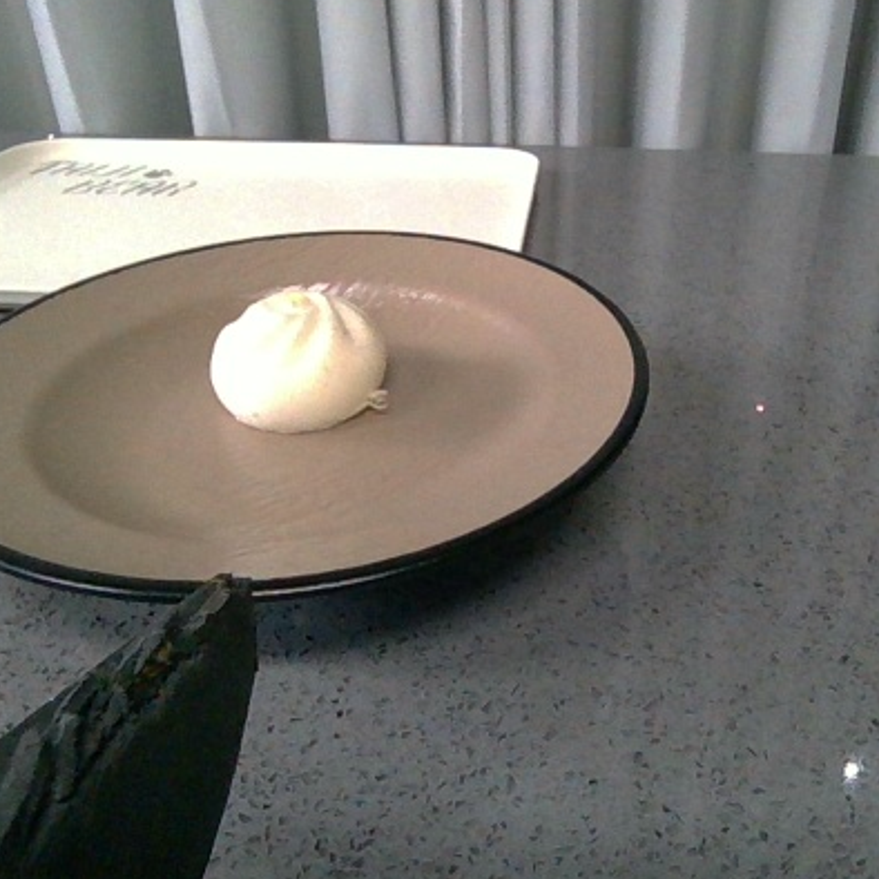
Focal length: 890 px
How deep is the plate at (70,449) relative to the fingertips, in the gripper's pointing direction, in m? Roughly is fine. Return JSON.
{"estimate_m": 0.15}
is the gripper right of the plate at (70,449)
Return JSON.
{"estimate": true}
